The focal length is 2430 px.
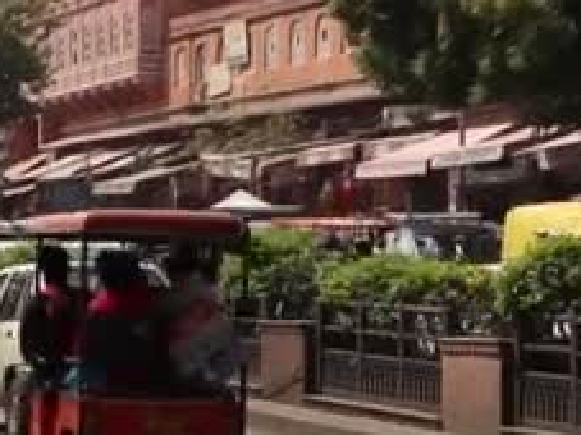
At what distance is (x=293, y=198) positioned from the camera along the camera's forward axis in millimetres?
53595

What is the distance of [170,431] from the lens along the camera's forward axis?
13.7 m

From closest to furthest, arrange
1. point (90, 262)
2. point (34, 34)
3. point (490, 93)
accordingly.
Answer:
point (90, 262) < point (490, 93) < point (34, 34)

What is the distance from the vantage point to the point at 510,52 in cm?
3382

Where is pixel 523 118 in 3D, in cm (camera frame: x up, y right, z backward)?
(151, 356, -3714)

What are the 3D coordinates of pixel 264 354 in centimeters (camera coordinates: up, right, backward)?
(-140, -26, -2485)

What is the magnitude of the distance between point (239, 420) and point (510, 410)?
5.77m

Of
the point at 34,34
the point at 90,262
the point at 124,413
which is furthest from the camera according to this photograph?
the point at 34,34

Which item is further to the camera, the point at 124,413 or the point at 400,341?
the point at 400,341

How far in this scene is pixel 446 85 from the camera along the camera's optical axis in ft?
117

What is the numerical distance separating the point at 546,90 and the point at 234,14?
81.4 ft

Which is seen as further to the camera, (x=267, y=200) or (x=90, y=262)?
(x=267, y=200)

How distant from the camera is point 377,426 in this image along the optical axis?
21302 millimetres

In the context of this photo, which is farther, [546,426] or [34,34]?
[34,34]

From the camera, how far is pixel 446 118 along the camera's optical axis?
1806 inches

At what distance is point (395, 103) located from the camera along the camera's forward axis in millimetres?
46334

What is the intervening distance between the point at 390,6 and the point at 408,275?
49.8ft

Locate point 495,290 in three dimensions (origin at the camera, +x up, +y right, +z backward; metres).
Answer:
(-0.59, 1.65, -19.56)

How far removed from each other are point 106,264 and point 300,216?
32585 mm

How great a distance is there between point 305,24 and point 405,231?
2185cm

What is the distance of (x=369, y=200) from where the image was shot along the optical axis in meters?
50.7

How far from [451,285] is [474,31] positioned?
14.7m

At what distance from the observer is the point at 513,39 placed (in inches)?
1328
